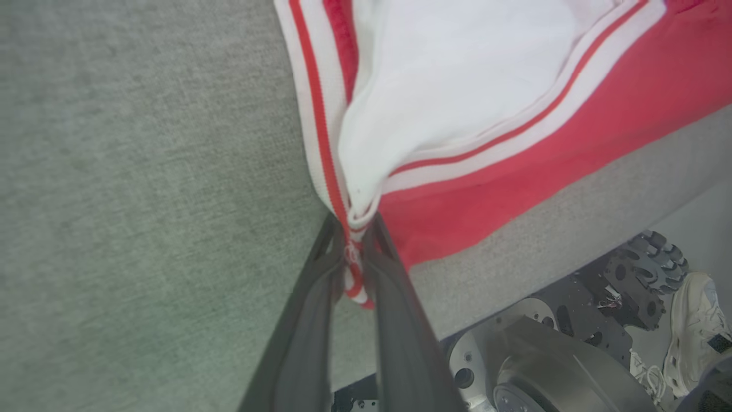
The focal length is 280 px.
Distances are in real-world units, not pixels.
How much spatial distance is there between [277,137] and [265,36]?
0.104 feet

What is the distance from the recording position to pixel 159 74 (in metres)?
0.081

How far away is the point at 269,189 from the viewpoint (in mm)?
93

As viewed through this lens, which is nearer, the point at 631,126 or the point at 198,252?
the point at 198,252

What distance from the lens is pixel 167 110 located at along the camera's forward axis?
3.24 inches

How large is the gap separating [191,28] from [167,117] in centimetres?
2.8

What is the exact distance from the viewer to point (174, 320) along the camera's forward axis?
0.303ft

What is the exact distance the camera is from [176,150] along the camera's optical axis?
84mm

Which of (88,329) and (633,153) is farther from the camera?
(633,153)

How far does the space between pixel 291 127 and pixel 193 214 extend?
0.042 m

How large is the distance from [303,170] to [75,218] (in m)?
0.069

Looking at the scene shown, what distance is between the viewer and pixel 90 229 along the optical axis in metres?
0.081

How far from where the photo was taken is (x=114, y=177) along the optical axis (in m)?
0.081

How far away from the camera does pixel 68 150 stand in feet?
0.252

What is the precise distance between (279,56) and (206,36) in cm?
2.2

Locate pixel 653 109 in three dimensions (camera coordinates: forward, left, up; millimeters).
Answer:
(151, -165, 50)

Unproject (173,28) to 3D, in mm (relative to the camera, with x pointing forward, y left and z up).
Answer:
(81, 57, 51)

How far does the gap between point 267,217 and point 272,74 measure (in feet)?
0.154

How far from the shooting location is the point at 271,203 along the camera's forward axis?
9.4cm

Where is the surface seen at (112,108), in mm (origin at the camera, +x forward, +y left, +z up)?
(79, 74, 26)

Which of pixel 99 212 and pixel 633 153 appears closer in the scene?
pixel 99 212
